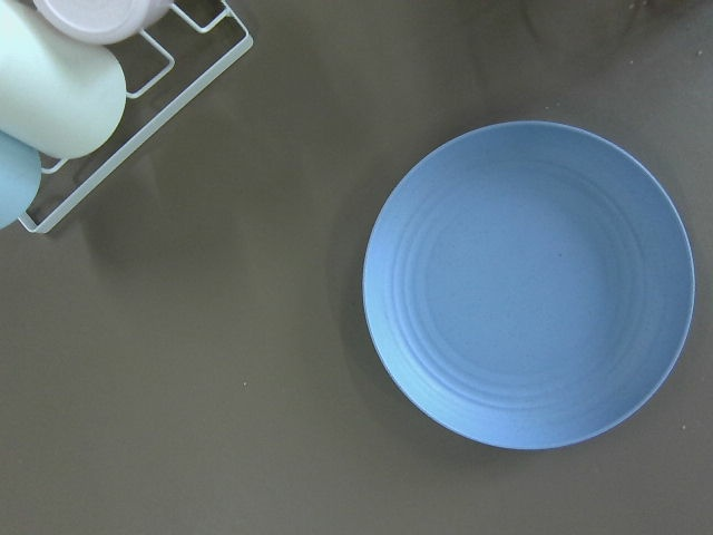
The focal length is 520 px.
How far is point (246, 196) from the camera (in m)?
0.400
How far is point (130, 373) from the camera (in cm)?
40.7
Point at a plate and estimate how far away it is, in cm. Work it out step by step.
Pixel: (528, 264)
Edges: (363, 285), (693, 285)
Size in pixels = 693 - 363 = 330 px
Actual size ≈ 22.9 cm
Depth = focal length * actual size / size in pixels = 520 * 22.9 / 330 = 36.1 cm
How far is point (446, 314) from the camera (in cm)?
38.6
